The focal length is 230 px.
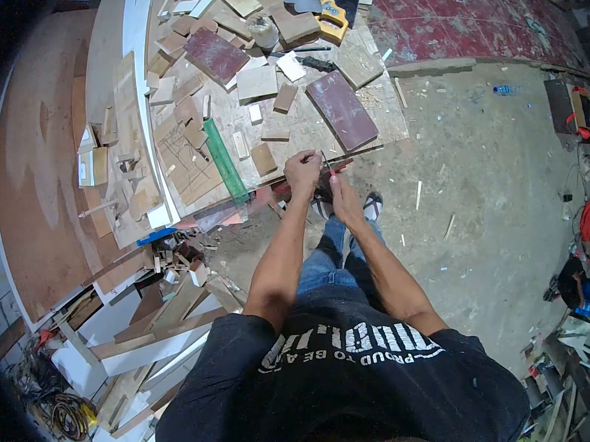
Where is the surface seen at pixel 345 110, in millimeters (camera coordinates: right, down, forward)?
(114, -267, 487)

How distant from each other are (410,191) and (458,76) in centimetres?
83.2

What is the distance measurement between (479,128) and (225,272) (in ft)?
6.626

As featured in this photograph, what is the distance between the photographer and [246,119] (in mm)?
550

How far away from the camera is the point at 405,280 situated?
38.9 cm

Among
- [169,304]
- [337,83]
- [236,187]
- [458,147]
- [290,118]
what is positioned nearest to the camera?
[337,83]

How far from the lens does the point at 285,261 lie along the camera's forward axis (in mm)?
395

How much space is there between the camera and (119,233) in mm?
733

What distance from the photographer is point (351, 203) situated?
490mm

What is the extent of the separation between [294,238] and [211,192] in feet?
1.090

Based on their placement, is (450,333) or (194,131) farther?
(194,131)

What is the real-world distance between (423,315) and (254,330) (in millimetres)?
289

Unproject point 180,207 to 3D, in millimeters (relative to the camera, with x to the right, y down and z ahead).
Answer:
(-366, -45, 655)

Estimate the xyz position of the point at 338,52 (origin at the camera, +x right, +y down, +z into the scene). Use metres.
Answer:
(0.097, -0.430, 0.451)

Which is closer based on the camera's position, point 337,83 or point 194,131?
point 337,83

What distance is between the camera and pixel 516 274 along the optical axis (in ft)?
3.997

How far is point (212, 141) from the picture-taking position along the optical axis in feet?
1.883

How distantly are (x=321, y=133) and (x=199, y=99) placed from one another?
367 mm

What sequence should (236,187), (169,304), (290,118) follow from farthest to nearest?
(169,304), (236,187), (290,118)

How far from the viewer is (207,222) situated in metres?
0.719

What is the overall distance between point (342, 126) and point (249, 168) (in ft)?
0.850

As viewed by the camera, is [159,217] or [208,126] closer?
[208,126]

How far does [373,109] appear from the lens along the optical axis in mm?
491
